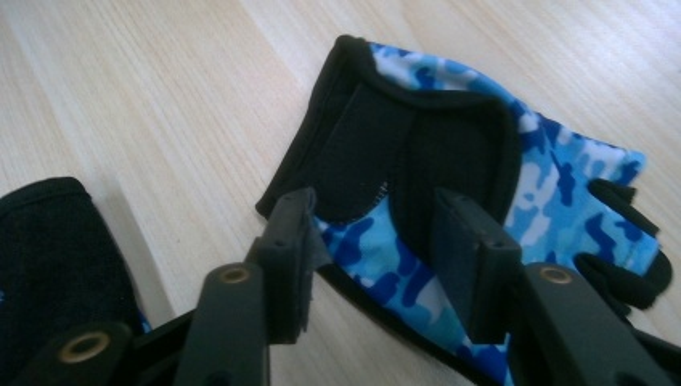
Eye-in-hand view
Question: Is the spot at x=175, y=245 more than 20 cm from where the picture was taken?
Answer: No.

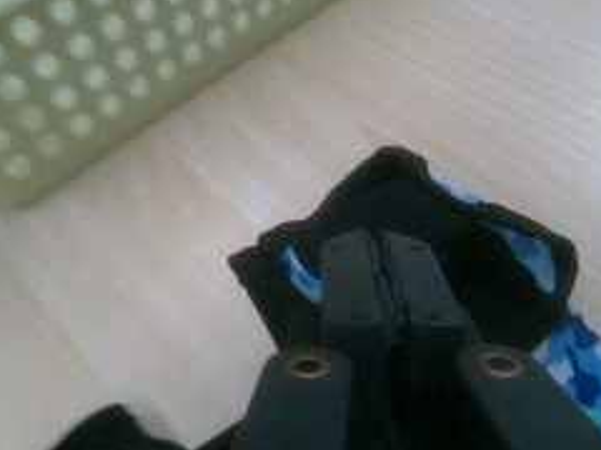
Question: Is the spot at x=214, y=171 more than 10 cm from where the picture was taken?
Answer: Yes.

